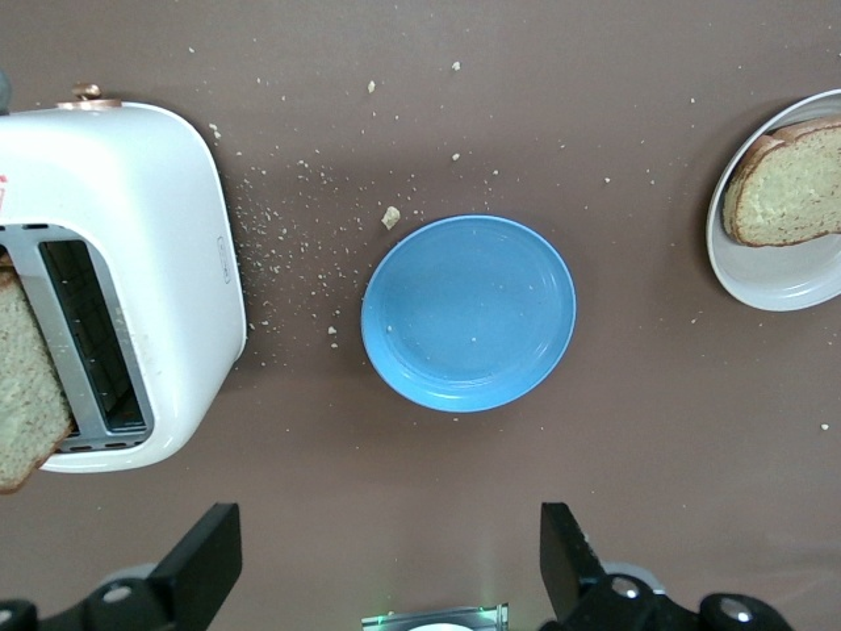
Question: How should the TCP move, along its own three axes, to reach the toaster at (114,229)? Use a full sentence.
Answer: The displacement from the fingertips to the toaster at (114,229) in the end-effector frame is 15.8 centimetres to the left, 10.2 centimetres up and 11.8 centimetres forward.

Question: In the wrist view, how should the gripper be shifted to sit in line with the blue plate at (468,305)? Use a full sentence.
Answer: To point right at the blue plate at (468,305), I need to shift 5.1 centimetres to the right and 4.9 centimetres up.

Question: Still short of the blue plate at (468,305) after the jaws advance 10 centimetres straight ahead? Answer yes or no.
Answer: Yes

